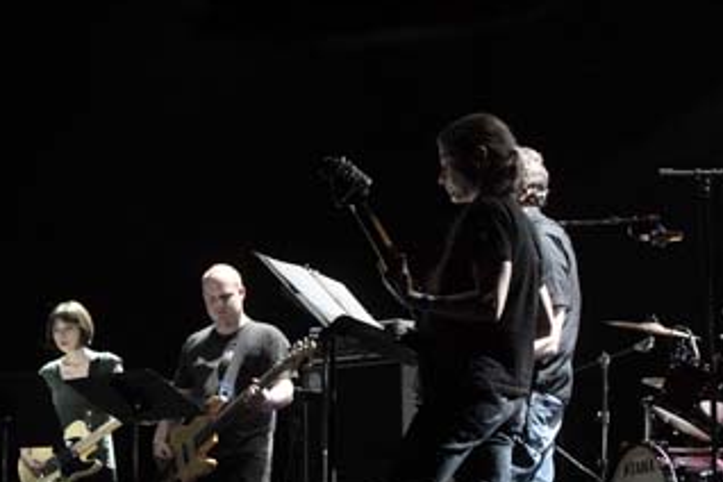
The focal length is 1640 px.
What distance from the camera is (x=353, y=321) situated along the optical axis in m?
4.84

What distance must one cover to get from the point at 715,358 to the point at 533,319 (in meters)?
4.09

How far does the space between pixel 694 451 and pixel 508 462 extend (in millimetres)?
4989

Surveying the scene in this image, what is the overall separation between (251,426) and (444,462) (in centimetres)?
204

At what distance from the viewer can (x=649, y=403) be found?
10117mm

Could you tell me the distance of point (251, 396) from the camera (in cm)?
634

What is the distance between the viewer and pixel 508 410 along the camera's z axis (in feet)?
15.3

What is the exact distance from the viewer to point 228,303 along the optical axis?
6.69 meters

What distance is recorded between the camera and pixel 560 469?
1108cm

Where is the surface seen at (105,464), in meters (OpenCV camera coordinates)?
(-1.16, 1.01, 7.35)

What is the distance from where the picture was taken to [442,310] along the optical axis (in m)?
4.61

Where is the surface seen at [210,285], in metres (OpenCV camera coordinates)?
(-0.62, 0.18, 6.72)

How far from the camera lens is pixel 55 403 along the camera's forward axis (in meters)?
7.54

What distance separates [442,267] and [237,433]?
2.00m

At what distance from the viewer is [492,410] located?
15.1ft

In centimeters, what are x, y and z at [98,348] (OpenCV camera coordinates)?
(-173, 71, 1072)
